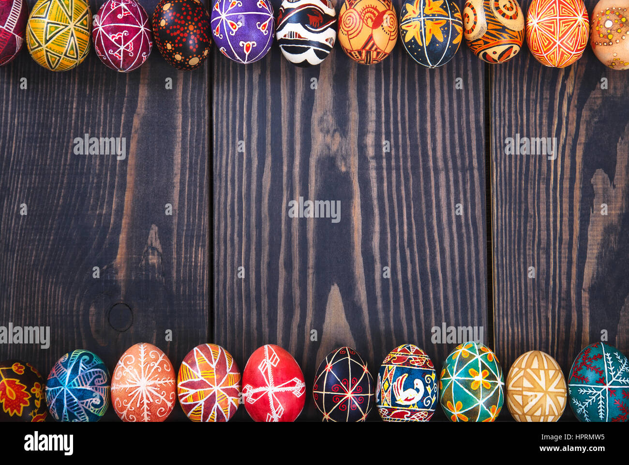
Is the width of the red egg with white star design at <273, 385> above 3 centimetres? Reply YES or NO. YES
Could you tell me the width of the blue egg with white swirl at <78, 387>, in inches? 1.8
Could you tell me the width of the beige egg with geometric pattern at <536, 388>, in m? 0.042
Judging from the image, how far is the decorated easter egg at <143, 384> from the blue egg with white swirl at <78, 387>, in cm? 4.6
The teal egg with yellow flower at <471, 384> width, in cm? 4.6
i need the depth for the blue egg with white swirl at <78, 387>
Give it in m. 0.489
